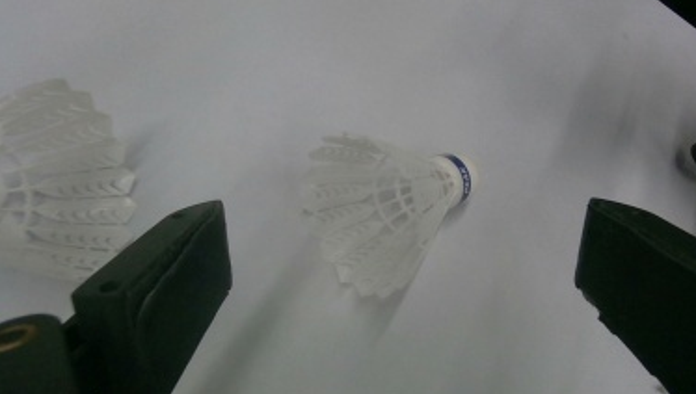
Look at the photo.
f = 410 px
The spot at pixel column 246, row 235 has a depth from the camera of 17.2 cm.
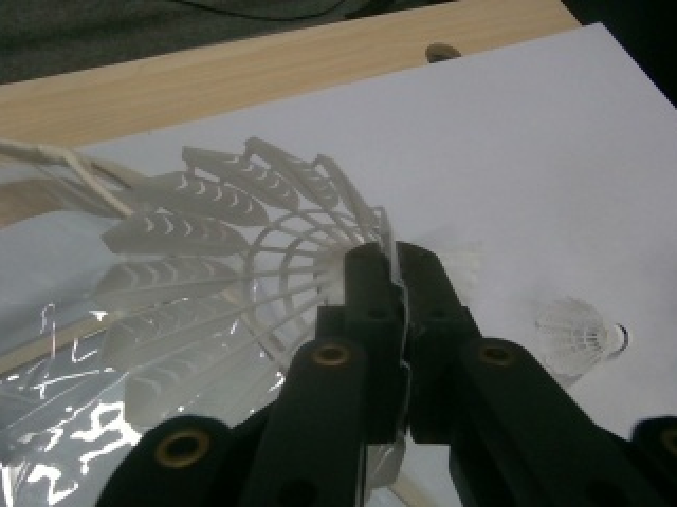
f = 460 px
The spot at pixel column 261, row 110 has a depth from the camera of 43.2 cm.
